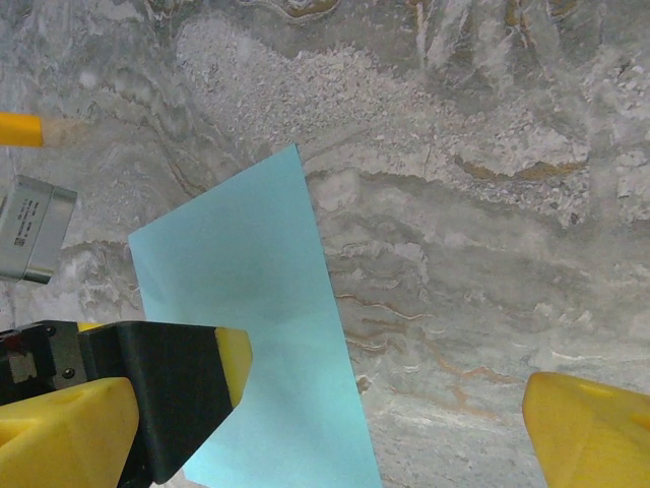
Between the sheet located at [254, 304] and the spot at [367, 318], the one closer to the camera is the spot at [367, 318].
From the lens, the spot at [600, 227] is about 116 millimetres away.
Comparing how far the spot at [156, 272] and the spot at [408, 64] are from the camera, the nearer is the spot at [408, 64].
The sheet located at [254, 304] and the spot at [367, 318] sit about 77 millimetres from each other.
Measured point to point, the spot at [210, 216] and the spot at [600, 227] are 195 millimetres apart.
